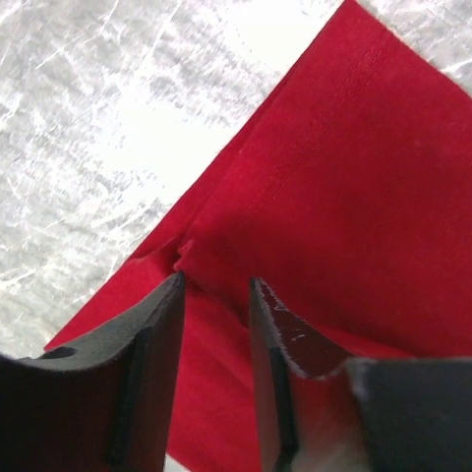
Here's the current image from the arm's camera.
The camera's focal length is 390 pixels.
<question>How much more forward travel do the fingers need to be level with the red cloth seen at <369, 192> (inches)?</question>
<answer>1.5 in</answer>
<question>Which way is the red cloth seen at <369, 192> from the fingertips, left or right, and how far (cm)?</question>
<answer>6.3 cm to the right</answer>
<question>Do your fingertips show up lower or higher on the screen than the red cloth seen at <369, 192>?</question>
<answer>lower</answer>
